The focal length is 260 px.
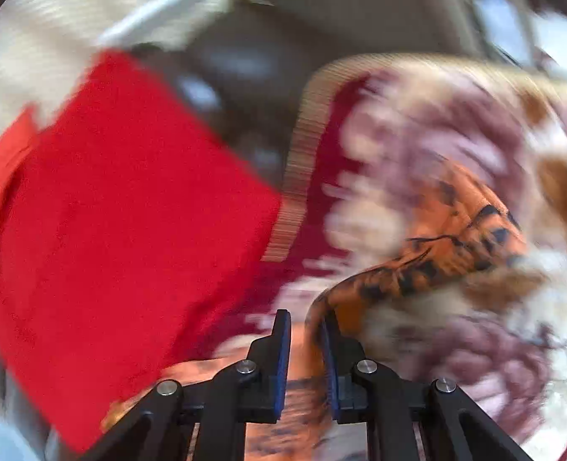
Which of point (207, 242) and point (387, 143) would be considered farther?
point (207, 242)

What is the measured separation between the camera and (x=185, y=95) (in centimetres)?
39.7

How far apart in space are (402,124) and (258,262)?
25.0 cm

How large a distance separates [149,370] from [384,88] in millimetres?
525

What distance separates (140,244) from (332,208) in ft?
0.976

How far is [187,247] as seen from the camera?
14.17 inches

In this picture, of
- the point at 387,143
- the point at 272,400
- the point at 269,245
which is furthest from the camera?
the point at 269,245

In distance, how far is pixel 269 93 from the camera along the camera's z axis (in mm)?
422

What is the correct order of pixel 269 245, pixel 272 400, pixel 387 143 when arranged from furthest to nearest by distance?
pixel 269 245 → pixel 387 143 → pixel 272 400

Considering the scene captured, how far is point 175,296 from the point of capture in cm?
35.5

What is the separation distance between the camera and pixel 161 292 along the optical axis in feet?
1.173

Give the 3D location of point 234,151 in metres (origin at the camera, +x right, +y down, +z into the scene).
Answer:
(-0.079, -0.126, 0.391)

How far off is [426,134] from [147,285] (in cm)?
41.3

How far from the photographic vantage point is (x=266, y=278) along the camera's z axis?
0.331 m

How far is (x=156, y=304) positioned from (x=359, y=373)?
37.2 cm

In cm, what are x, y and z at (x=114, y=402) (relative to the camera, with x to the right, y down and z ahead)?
(-36.2, 34.9, 35.8)

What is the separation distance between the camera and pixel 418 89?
183 mm

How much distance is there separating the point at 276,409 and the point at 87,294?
0.480m

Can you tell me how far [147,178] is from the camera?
14.55 inches

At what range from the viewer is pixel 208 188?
371 mm

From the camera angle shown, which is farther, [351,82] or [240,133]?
[240,133]

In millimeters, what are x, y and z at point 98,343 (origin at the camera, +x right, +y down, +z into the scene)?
(-362, 210, 363)

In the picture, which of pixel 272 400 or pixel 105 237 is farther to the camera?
pixel 105 237
